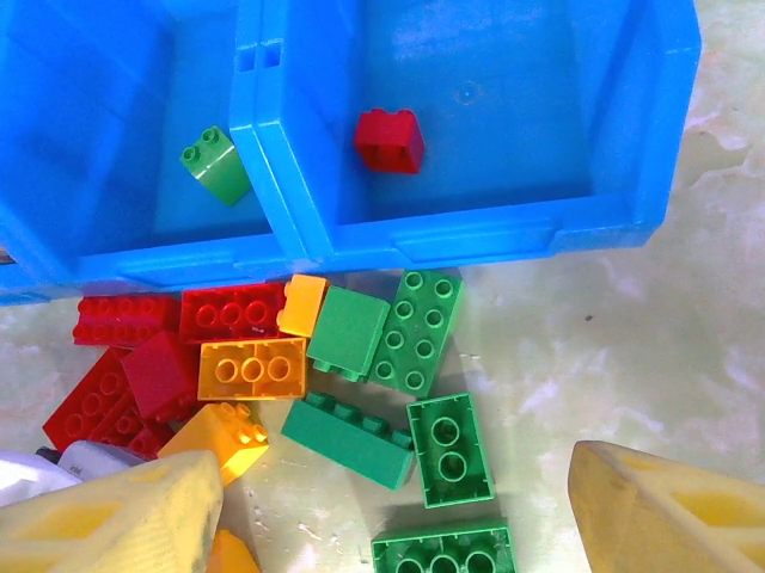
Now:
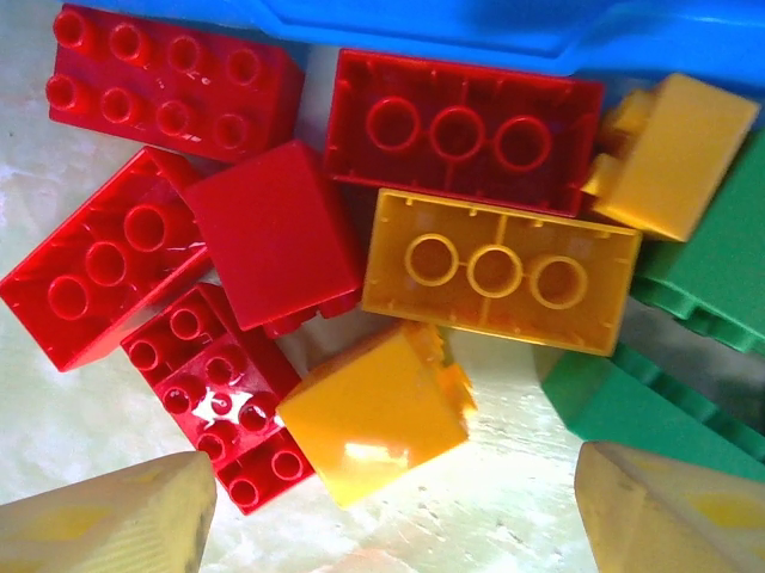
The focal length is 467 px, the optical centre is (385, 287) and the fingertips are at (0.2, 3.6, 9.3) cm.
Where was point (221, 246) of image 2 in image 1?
[134, 381]
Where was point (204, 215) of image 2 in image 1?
[128, 369]
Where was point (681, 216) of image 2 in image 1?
[307, 327]
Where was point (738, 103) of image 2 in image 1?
[318, 280]
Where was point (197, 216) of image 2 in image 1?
[125, 370]
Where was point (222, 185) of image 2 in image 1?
[135, 355]
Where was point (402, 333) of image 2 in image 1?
[208, 407]
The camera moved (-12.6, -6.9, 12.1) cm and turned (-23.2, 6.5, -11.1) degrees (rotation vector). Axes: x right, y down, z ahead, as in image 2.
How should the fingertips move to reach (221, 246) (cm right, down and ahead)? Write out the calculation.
Match in image 1: (134, 381)
Lens distortion: small
With the camera's turn undone = (134, 381) rotated by (23.2, -6.5, 11.1) degrees = (58, 129)
Disparity in x = 58 - 221 = -163 px
Pixels from centre = 58 - 385 = -327 px
Depth = (focal length * move right - pixels from centre * move ahead) / disparity = (467 * (-12.6) - (-327) * 12.1) / (-163) = (-5884.2 - (-3956.7)) / (-163) = -1927.5 / (-163) = 11.8 cm
Right of the camera = (x - centre x) * depth / focal length = (221 - 385) * 11.8 / 467 = -4.1 cm
Down from the camera = (y - centre y) * depth / focal length = (246 - 287) * 11.8 / 467 = -1.0 cm
From the fingertips = (right, down, depth) - fingertips = (-4.1, -1.0, 11.8) - (0.2, 3.6, 9.3) = (-4.3, -4.6, 2.5) cm
Between the fingers? no
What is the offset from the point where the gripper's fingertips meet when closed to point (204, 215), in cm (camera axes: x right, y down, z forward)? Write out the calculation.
Match in image 1: (128, 369)
Lens distortion: small
With the camera's turn undone = (128, 369) rotated by (23.2, -6.5, 11.1) degrees = (50, 114)
Disparity in x = 50 - 204 = -154 px
Pixels from centre = 50 - 385 = -335 px
Depth = (focal length * move right - pixels from centre * move ahead) / disparity = (467 * (-12.6) - (-335) * 12.1) / (-154) = (-5884.2 - (-4053.5)) / (-154) = -1830.7 / (-154) = 11.9 cm
Right of the camera = (x - centre x) * depth / focal length = (204 - 385) * 11.9 / 467 = -4.6 cm
Down from the camera = (y - centre y) * depth / focal length = (215 - 287) * 11.9 / 467 = -1.8 cm
From the fingertips = (right, down, depth) - fingertips = (-4.6, -1.8, 11.9) - (0.2, 3.6, 9.3) = (-4.8, -5.4, 2.6) cm
Between the fingers? no
